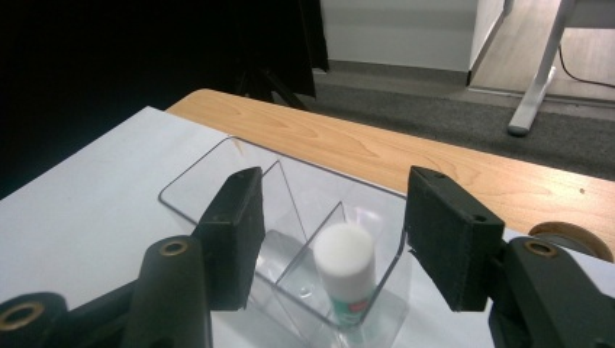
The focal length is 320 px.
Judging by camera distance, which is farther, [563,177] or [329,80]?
[329,80]

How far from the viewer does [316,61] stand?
1773mm

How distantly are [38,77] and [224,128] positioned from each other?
64.9cm

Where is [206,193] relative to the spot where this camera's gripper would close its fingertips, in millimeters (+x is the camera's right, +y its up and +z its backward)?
(-73, -6, -90)

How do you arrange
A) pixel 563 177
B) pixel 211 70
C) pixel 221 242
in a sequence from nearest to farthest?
pixel 221 242, pixel 563 177, pixel 211 70

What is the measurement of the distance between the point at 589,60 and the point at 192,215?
1862 millimetres

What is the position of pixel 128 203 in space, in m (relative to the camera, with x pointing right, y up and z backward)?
(-0.193, -0.033, -0.339)

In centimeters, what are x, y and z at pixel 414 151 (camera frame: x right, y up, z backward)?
(11.5, 2.4, -33.7)

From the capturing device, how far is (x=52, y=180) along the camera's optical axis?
1.309 ft

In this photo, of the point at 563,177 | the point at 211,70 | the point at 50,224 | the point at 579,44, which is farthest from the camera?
the point at 579,44

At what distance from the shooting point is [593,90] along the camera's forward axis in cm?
124.4

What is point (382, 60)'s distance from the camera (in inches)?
61.62

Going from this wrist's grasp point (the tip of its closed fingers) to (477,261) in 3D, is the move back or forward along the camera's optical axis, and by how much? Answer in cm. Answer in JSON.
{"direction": "back", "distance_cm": 4.0}

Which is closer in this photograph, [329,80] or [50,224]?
[50,224]

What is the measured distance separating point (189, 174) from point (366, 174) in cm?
18.9

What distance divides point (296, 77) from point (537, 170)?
1132mm

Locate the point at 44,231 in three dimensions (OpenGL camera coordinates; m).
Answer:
(-0.280, -0.061, -0.333)

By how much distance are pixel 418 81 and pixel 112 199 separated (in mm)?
1503

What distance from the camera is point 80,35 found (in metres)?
0.82

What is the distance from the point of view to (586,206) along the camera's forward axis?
0.25 meters

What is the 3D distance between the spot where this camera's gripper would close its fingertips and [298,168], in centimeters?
9.0

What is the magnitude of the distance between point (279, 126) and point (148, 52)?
0.79 m

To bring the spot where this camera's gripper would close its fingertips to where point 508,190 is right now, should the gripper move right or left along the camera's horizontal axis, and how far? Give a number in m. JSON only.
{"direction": "right", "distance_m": 0.168}

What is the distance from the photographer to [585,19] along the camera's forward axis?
3.487 feet

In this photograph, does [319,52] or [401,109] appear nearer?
[401,109]

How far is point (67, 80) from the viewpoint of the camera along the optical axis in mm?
820

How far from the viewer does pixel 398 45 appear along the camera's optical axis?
1473 millimetres
